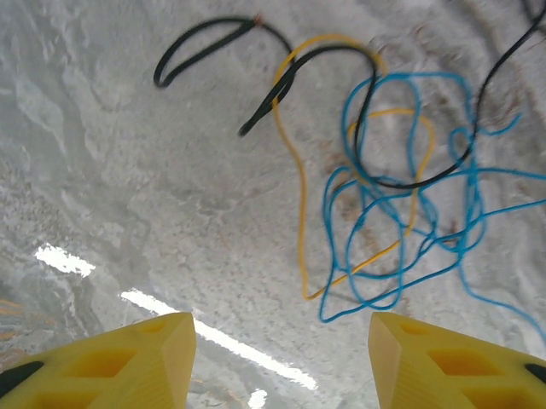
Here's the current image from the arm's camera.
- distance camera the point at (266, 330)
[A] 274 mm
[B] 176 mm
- [B]
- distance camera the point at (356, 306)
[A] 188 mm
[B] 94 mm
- [A]
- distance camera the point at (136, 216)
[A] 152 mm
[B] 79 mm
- [A]
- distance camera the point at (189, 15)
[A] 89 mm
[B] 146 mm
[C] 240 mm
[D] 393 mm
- [B]
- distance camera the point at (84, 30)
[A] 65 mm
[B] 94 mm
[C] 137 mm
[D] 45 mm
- [C]
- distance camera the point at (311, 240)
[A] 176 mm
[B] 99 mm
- [A]
